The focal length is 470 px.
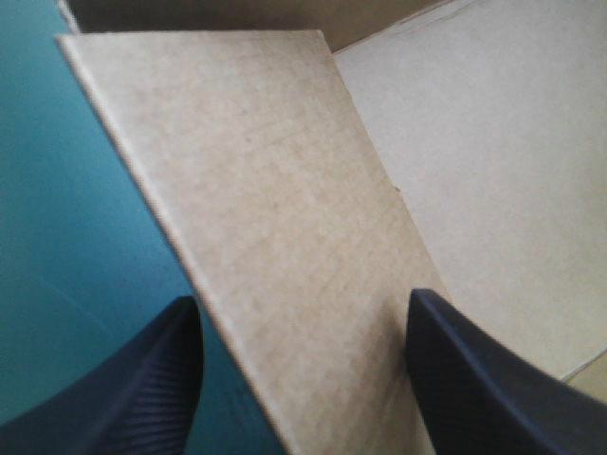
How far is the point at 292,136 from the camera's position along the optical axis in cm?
12.1

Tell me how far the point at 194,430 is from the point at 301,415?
246 mm

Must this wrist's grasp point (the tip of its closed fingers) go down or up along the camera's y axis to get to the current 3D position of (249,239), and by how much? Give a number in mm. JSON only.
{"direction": "up", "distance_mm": 25}

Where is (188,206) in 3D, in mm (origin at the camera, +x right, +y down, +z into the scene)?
(-19, 0, 81)

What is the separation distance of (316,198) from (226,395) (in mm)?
228

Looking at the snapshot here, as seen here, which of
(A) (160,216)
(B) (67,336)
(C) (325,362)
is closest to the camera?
(A) (160,216)

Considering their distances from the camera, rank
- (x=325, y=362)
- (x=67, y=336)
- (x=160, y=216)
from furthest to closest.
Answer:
(x=67, y=336)
(x=325, y=362)
(x=160, y=216)

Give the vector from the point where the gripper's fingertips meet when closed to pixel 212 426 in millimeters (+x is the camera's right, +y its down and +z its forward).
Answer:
(-57, 109, 180)

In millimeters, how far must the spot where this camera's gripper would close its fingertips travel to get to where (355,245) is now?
26

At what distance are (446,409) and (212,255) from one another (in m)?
0.056

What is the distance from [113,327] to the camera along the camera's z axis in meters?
0.306

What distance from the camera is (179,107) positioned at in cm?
8.8

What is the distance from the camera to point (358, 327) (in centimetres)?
11.4

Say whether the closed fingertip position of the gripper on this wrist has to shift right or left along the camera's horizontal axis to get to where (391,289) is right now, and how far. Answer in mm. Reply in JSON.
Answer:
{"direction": "right", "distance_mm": 25}

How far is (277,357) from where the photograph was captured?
0.086 metres

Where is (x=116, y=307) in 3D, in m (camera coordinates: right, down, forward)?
(-0.120, 0.068, 0.309)

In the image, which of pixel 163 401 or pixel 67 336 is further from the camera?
pixel 67 336

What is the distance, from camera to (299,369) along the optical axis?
3.55 inches

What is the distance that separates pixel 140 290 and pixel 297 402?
25.0 centimetres

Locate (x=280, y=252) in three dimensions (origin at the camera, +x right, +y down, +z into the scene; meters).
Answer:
(-0.004, 0.010, 0.098)

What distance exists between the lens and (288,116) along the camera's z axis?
0.401 ft

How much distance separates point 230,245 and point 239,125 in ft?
0.097

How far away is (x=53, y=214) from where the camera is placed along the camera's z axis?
316 mm

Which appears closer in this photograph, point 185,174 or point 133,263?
point 185,174

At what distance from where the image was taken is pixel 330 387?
0.096 m

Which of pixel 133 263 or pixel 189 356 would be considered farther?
pixel 133 263
